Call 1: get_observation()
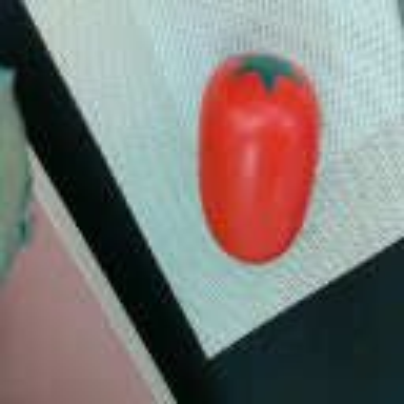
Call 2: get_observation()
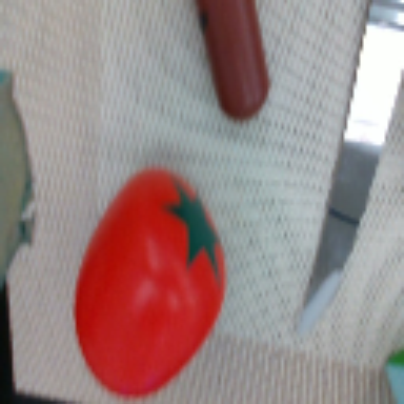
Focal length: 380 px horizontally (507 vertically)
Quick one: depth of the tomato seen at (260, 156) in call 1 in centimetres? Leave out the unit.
13.2
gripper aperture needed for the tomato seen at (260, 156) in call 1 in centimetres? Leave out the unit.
4.2
